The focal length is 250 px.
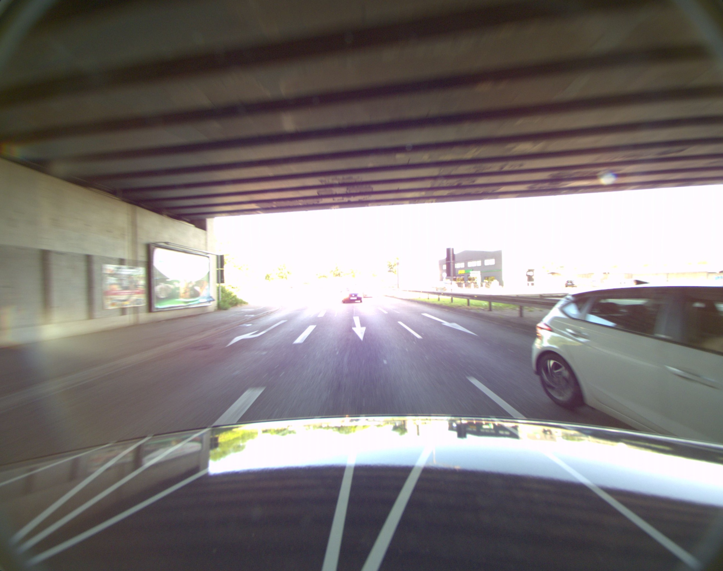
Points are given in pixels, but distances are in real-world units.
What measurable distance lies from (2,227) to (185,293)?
618 centimetres

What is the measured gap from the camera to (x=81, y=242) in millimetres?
7662

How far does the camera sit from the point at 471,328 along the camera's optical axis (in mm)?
8460

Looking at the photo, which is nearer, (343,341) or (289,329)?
(343,341)

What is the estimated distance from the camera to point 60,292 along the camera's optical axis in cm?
710

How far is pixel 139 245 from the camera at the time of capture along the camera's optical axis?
31.7 feet

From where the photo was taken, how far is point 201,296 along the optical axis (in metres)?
13.1

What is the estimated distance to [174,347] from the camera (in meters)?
6.87

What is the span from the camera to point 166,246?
1008 cm

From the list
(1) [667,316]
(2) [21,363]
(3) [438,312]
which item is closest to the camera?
(1) [667,316]

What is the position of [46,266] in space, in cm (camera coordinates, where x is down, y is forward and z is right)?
(-57, 679, -848)

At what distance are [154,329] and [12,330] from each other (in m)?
3.43

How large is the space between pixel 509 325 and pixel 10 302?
1351 centimetres

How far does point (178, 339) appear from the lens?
771 cm

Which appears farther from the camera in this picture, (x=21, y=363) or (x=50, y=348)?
(x=50, y=348)

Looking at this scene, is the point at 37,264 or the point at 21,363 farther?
the point at 37,264

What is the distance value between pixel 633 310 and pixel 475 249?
55.8m

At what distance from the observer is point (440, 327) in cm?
885

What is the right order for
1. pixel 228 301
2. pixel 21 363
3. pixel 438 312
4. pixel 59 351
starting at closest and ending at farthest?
pixel 21 363 < pixel 59 351 < pixel 438 312 < pixel 228 301

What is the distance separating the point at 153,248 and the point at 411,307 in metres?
13.1

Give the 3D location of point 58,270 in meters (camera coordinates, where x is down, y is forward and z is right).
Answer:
(-0.49, 7.11, -8.50)

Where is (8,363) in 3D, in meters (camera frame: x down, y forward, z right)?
(1.57, 5.32, -7.42)

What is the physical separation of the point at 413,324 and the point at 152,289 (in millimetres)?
10365
